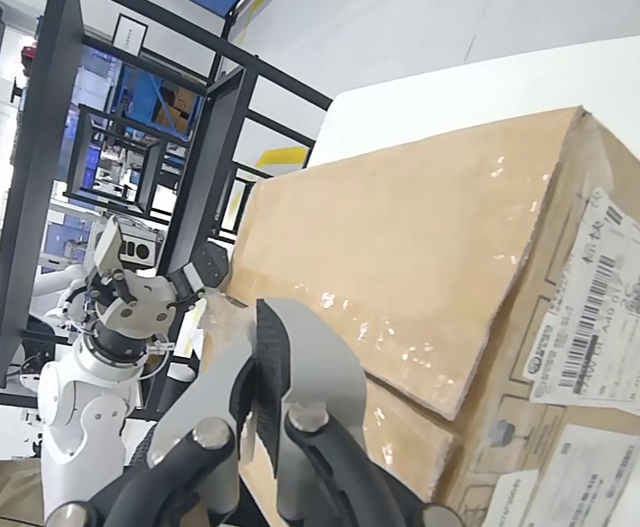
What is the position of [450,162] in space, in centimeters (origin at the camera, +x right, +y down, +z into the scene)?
(5.8, -4.5, 18.9)

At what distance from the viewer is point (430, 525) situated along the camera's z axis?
67 mm

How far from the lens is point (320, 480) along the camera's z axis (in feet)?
0.246

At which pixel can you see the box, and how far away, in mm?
(413,246), 193 mm

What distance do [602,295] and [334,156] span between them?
500 millimetres

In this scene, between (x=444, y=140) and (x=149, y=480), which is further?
(x=444, y=140)

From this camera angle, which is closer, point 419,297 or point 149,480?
point 149,480

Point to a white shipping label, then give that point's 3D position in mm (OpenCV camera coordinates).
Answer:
(604, 272), at (117, 5, 170)

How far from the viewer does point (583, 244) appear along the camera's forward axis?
0.159m

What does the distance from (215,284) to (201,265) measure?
3.2 cm

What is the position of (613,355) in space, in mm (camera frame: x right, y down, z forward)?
(135, 43, 186)

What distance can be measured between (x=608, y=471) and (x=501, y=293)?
145 millimetres

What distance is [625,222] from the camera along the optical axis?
17.1 centimetres

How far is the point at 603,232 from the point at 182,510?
17.9 centimetres

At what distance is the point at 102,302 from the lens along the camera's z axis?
13.31 inches

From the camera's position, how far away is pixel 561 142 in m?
0.146

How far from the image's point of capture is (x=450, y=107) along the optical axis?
1.451 feet

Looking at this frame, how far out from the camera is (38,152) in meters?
0.665

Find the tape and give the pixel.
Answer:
[226,314]

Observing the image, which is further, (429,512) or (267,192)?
(267,192)
